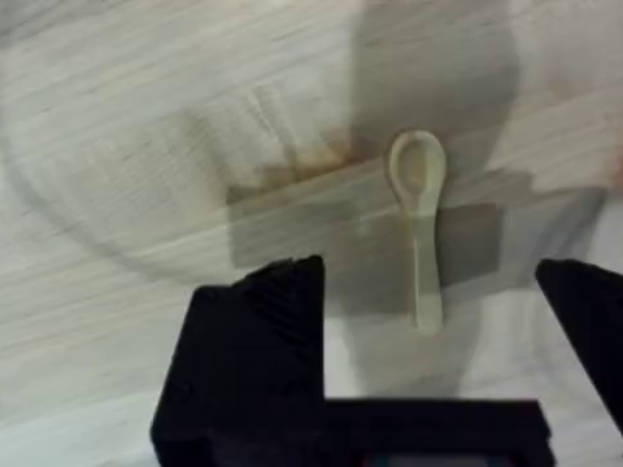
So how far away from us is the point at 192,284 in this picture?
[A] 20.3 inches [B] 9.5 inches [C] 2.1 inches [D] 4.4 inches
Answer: B
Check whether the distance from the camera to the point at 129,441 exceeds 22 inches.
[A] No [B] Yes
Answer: A
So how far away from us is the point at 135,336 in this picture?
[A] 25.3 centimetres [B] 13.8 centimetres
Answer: A
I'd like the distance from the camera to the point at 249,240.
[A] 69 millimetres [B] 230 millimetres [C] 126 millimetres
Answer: B
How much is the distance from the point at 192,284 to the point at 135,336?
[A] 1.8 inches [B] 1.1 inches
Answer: A
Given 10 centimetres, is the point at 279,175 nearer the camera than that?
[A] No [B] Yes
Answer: A
